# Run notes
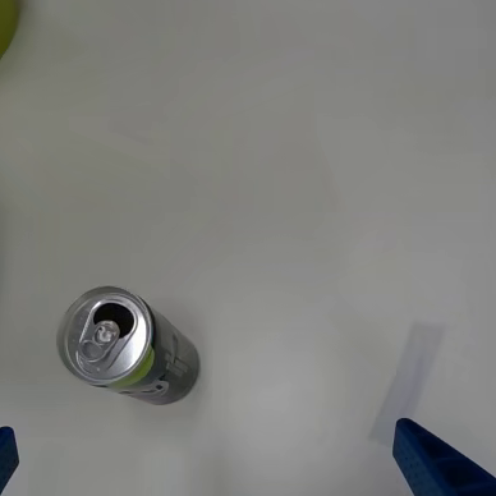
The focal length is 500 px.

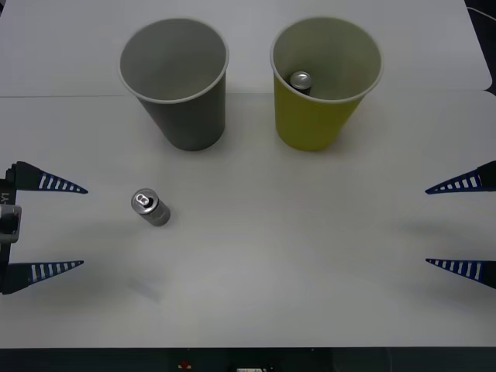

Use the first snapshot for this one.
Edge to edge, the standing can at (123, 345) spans 0.05 meters.
